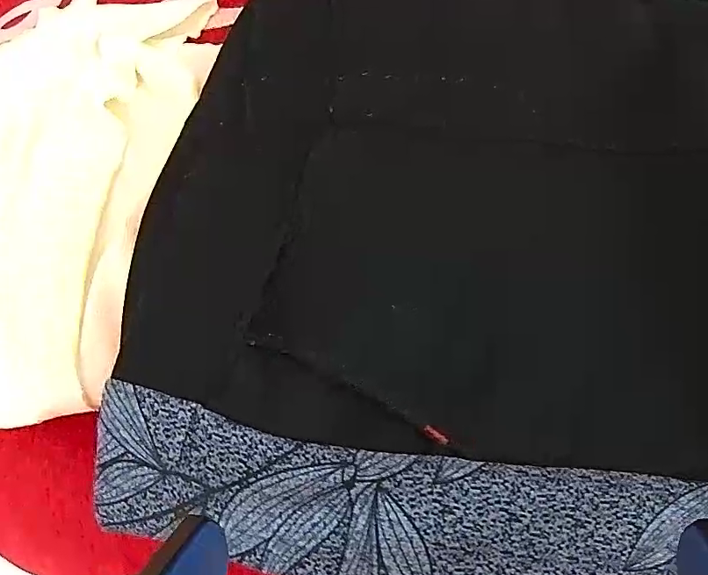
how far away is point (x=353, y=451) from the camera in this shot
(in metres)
approximately 0.191 metres
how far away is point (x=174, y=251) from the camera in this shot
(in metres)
approximately 0.221 metres
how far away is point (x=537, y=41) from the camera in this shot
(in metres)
approximately 0.251 metres
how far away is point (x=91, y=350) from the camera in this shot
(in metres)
approximately 0.226 metres
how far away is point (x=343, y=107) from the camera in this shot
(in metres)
approximately 0.244 metres
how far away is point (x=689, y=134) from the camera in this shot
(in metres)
approximately 0.218 metres
